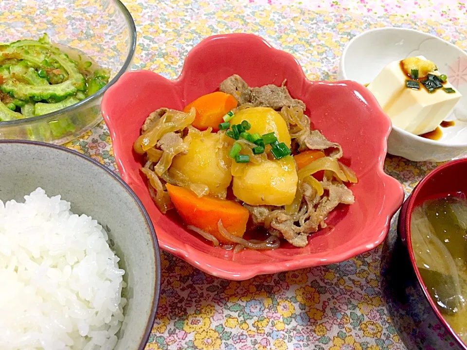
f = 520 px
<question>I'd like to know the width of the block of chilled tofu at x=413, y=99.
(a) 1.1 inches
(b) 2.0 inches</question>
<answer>(b) 2.0 inches</answer>
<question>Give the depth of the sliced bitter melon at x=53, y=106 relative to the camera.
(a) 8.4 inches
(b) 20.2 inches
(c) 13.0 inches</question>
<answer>(c) 13.0 inches</answer>
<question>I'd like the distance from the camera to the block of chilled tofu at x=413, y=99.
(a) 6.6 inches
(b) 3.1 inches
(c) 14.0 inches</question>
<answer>(c) 14.0 inches</answer>
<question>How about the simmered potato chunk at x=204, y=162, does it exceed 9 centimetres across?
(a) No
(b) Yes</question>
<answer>(a) No</answer>
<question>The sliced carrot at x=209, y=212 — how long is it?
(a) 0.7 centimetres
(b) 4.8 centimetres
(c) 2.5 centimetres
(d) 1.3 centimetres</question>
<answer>(b) 4.8 centimetres</answer>
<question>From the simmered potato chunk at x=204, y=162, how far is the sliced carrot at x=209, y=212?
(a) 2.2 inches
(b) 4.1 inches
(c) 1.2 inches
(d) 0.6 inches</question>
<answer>(c) 1.2 inches</answer>
